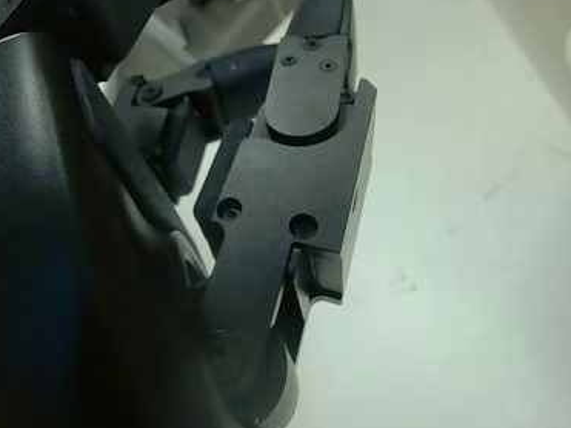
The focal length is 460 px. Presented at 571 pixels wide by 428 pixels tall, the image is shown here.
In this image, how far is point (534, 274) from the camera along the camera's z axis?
0.19 m

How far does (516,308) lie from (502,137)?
81mm

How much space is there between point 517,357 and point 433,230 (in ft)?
0.20

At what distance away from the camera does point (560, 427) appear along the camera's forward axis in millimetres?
167

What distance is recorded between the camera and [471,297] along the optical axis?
0.20 metres

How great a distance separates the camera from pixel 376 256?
0.24 metres

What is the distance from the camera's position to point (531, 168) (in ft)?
0.69

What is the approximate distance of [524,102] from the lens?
22.9 cm

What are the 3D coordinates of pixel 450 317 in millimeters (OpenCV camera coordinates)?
(65, 41, 202)

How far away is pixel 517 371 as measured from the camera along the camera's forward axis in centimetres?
18.0

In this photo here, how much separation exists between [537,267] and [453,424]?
6.6 centimetres

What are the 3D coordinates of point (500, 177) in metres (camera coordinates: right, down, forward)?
(0.094, -0.017, 0.218)

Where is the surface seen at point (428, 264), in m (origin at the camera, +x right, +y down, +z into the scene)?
(0.062, 0.021, 0.219)

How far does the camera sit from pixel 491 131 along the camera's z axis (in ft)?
0.76

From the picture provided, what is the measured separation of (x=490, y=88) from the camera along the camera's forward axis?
24.3cm
